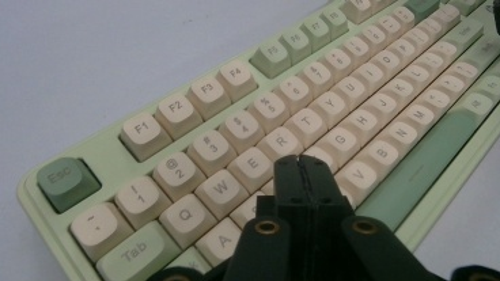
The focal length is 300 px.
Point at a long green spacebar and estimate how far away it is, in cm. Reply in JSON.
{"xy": [387, 207], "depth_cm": 13.3}
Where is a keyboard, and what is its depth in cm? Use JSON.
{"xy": [385, 88], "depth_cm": 17.4}
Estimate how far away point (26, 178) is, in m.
0.129
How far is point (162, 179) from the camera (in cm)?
12.7
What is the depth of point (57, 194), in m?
0.117
